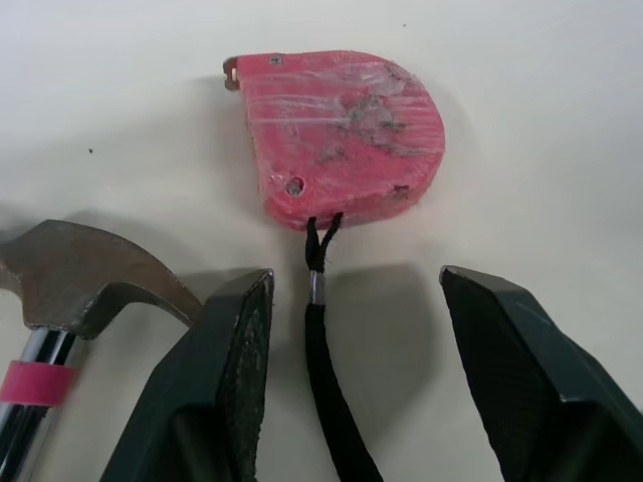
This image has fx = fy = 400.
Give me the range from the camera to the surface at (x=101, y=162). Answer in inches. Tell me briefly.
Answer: I'd say 4.8 inches.
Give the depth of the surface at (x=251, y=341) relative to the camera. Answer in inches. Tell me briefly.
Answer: 3.3 inches from the camera.
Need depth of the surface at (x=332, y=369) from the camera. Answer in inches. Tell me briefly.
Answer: Depth: 3.9 inches.
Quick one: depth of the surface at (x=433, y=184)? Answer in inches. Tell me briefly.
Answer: Maybe 5.2 inches.
